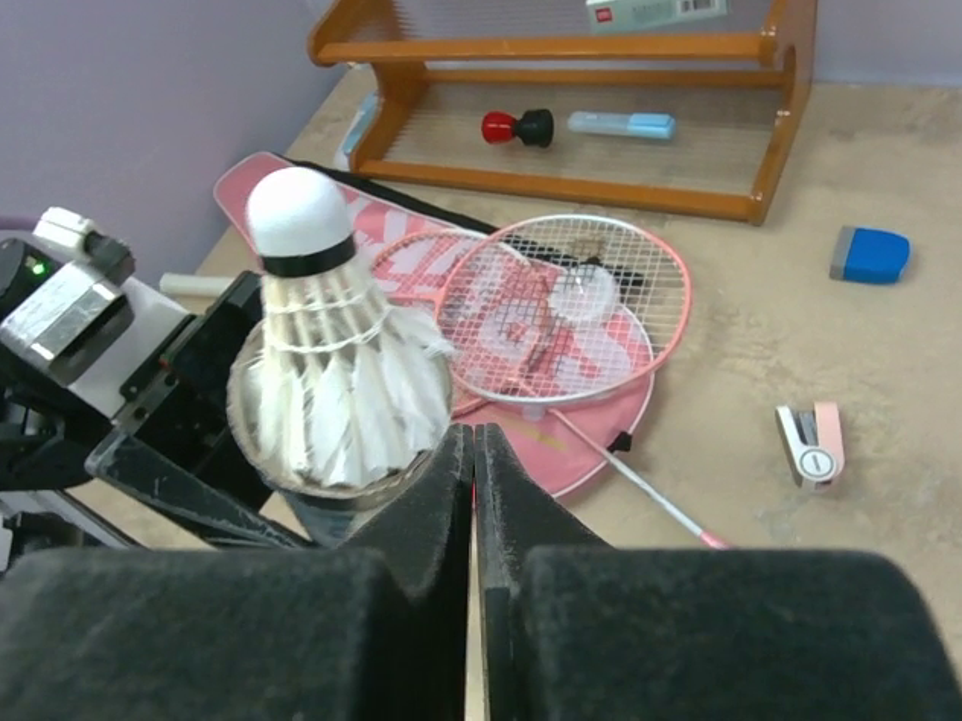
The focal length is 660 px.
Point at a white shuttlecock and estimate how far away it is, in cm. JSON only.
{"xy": [349, 377], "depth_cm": 18.3}
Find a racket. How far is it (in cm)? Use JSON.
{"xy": [542, 321], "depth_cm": 60.5}
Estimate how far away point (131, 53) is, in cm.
77.9
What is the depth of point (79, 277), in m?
0.257
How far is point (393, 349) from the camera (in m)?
0.190
